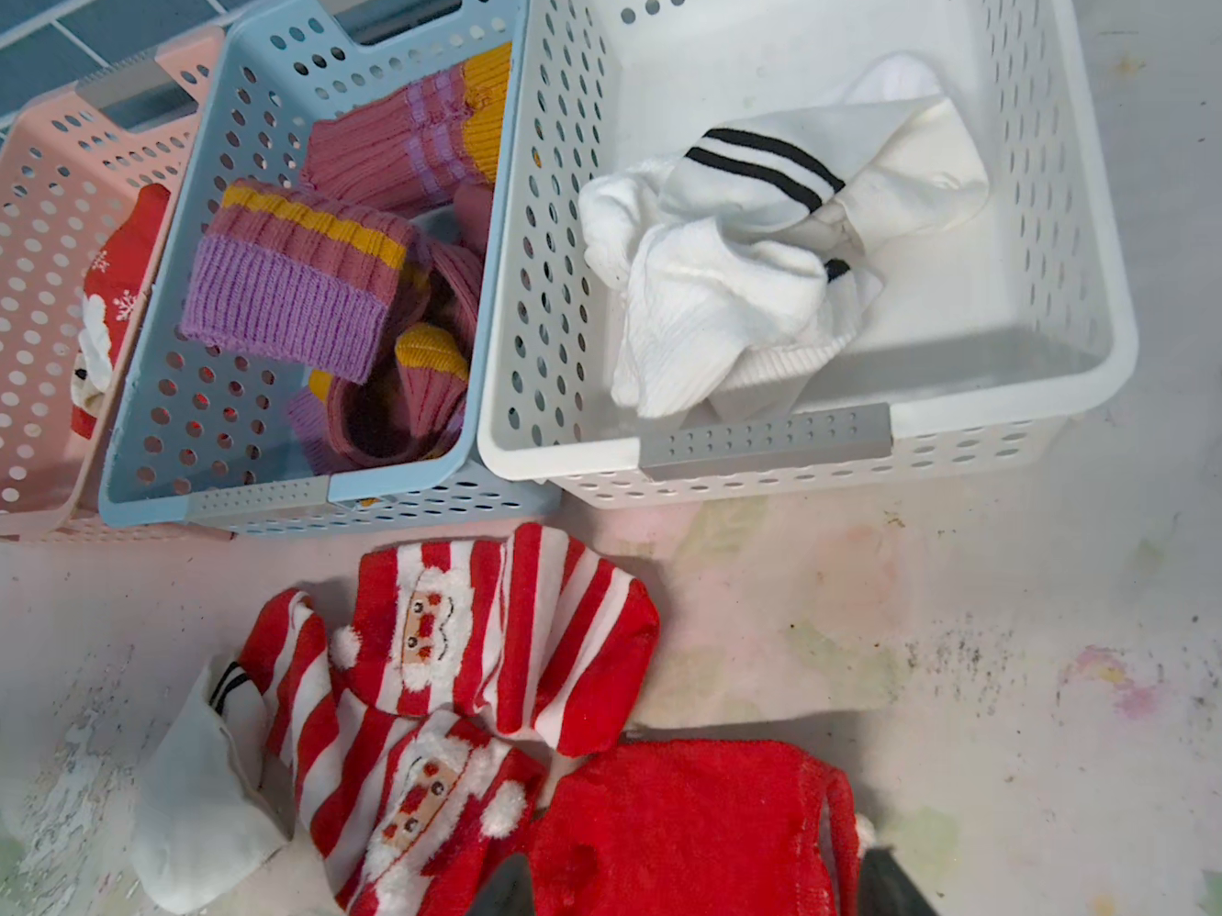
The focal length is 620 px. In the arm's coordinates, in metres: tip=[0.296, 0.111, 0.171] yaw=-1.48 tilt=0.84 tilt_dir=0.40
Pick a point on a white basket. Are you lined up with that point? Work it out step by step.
White basket: pixel (679, 42)
Spot straight below the gripper: (808, 806)
Error right in the image ≈ -0.052 m
Error up in the image ≈ 0.383 m
Image right, in the arm's axes = (cos(yaw), sin(yaw)) = (cos(-1.48), sin(-1.48)) = (0.091, -0.996)
Image up, in the arm's axes = (-sin(yaw), cos(yaw)) = (0.996, 0.091)
Move = error right × image right + error up × image up = -0.052 × (0.091, -0.996) + 0.383 × (0.996, 0.091) = (0.377, 0.087) m
Target = tip + move = (0.296, 0.111) + (0.377, 0.087) = (0.673, 0.198) m
Distance to move = √(0.377² + 0.087²) = 0.387 m
Lined up (within 0.02 m)? 0.387 ≥ 0.02, so no
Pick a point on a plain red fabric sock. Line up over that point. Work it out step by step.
Plain red fabric sock: pixel (691, 896)
Spot straight below the gripper: (808, 806)
Error right in the image ≈ -0.048 m
Error up in the image ≈ -0.033 m
Image right, in the arm's axes = (cos(yaw), sin(yaw)) = (cos(-1.48), sin(-1.48)) = (0.091, -0.996)
Image up, in the arm's axes = (-sin(yaw), cos(yaw)) = (0.996, 0.091)
Move = error right × image right + error up × image up = -0.048 × (0.091, -0.996) + (-0.033) × (0.996, 0.091) = (-0.037, 0.045) m
Target = tip + move = (0.296, 0.111) + (-0.037, 0.045) = (0.259, 0.156) m
Distance to move = √((-0.037)² + 0.045²) = 0.058 m
Already lined up (within 0.02 m)? 0.058 ≥ 0.02, so no
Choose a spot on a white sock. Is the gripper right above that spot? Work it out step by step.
White sock: pixel (207, 834)
Spot straight below the gripper: (808, 806)
Error right in the image ≈ -0.291 m
Error up in the image ≈ -0.021 m
Image right, in the arm's axes = (cos(yaw), sin(yaw)) = (cos(-1.48), sin(-1.48)) = (0.091, -0.996)
Image up, in the arm's axes = (-sin(yaw), cos(yaw)) = (0.996, 0.091)
Move = error right × image right + error up × image up = -0.291 × (0.091, -0.996) + (-0.021) × (0.996, 0.091) = (-0.047, 0.288) m
Target = tip + move = (0.296, 0.111) + (-0.047, 0.288) = (0.249, 0.399) m
Distance to move = √((-0.047)² + 0.288²) = 0.292 m
Lined up (within 0.02 m)? 0.292 ≥ 0.02, so no
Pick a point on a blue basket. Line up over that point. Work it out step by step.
Blue basket: pixel (207, 460)
Spot straight below the gripper: (808, 806)
Error right in the image ≈ -0.311 m
Error up in the image ≈ 0.155 m
Image right, in the arm's axes = (cos(yaw), sin(yaw)) = (cos(-1.48), sin(-1.48)) = (0.091, -0.996)
Image up, in the arm's axes = (-sin(yaw), cos(yaw)) = (0.996, 0.091)
Move = error right × image right + error up × image up = -0.311 × (0.091, -0.996) + 0.155 × (0.996, 0.091) = (0.126, 0.324) m
Target = tip + move = (0.296, 0.111) + (0.126, 0.324) = (0.422, 0.435) m
Distance to move = √(0.126² + 0.324²) = 0.348 m
Already lined up (within 0.02 m)? 0.348 ≥ 0.02, so no
